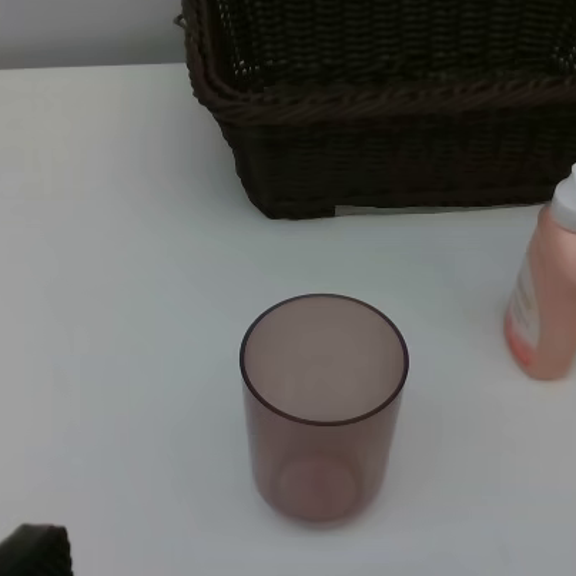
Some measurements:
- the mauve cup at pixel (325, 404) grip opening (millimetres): 62
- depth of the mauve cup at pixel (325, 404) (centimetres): 41.3
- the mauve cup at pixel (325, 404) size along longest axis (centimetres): 10.9
